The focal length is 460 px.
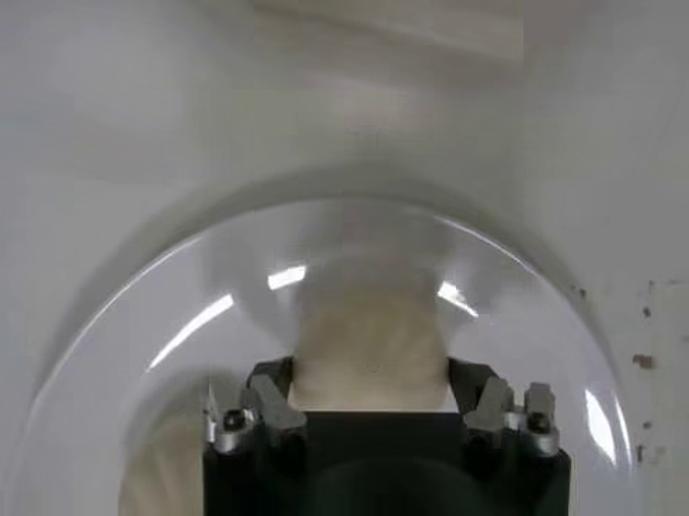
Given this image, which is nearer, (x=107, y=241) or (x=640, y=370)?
(x=107, y=241)

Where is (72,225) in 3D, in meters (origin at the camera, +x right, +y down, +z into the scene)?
(-0.141, -0.017, 0.237)

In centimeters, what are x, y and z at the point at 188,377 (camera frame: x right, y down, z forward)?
(-8.0, 6.1, 23.5)

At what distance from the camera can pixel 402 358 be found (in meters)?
0.231

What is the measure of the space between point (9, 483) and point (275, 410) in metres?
0.154

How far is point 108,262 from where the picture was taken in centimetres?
23.9

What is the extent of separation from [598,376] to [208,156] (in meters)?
0.239

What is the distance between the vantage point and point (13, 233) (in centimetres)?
23.4

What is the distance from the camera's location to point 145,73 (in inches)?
9.49

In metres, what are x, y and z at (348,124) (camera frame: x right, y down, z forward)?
(0.002, -0.073, 0.252)

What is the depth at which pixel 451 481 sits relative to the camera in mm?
128

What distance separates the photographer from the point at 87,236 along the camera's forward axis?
0.238 meters

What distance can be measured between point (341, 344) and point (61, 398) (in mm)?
136

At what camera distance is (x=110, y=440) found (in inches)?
8.96

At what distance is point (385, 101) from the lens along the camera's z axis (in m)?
0.254

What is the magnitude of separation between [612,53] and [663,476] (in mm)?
256

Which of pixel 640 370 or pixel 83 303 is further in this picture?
pixel 640 370

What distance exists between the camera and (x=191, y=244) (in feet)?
0.726

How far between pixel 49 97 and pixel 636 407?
0.371 metres

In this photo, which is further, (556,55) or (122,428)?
(556,55)

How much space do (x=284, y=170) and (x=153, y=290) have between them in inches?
3.58
